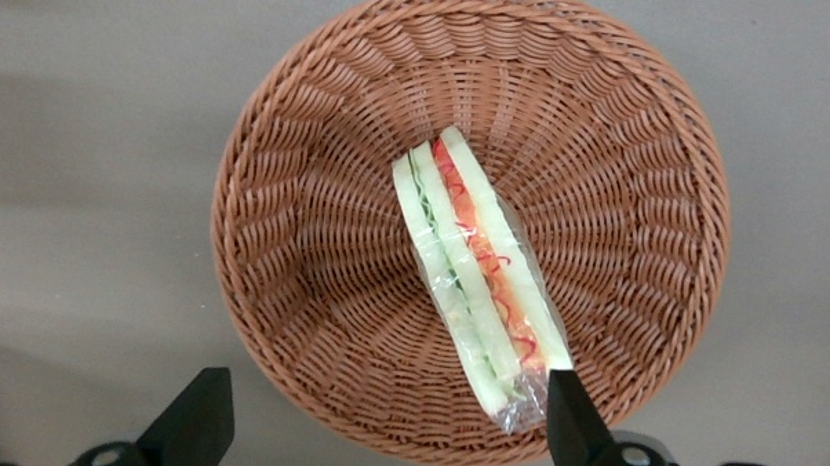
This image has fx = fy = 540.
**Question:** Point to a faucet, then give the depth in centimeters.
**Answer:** Faucet not found

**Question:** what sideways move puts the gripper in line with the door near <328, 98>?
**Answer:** Door not visible

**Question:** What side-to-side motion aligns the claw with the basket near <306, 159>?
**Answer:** 6.6 centimeters to the left

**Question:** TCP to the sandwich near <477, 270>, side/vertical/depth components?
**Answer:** 3.5 centimeters to the right, 0.2 centimeters up and 10.6 centimeters forward

